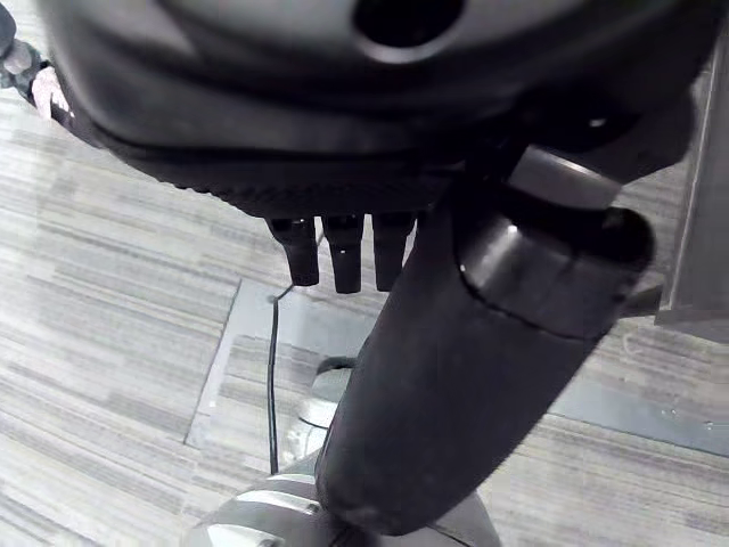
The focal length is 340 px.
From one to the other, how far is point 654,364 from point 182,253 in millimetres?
924

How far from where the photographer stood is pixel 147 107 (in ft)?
0.149

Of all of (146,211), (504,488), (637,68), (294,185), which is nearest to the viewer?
(637,68)

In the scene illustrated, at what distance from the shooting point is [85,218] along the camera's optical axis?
0.756 metres

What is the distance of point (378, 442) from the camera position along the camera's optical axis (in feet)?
0.257

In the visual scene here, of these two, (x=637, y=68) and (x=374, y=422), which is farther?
(x=374, y=422)

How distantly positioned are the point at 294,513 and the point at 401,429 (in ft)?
0.293

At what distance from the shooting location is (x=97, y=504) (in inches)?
27.22

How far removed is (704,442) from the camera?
60.0 cm

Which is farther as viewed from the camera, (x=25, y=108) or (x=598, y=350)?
(x=25, y=108)

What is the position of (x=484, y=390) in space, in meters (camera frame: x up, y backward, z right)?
(-0.018, -0.060, 0.017)

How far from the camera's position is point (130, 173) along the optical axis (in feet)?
2.480

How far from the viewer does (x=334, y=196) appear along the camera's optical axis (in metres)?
0.075

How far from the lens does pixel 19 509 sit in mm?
709

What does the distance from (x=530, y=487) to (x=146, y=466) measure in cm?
72.9

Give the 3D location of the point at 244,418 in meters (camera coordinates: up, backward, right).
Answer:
(-0.254, -0.675, -0.271)

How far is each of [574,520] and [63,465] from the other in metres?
0.994

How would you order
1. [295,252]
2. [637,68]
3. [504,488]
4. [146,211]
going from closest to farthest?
[637,68] → [295,252] → [504,488] → [146,211]

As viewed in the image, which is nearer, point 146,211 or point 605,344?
point 605,344

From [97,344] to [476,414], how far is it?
2.972ft

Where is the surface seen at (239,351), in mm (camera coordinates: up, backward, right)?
(-127, -690, -286)

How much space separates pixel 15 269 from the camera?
0.763 metres

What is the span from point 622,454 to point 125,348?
3.164ft
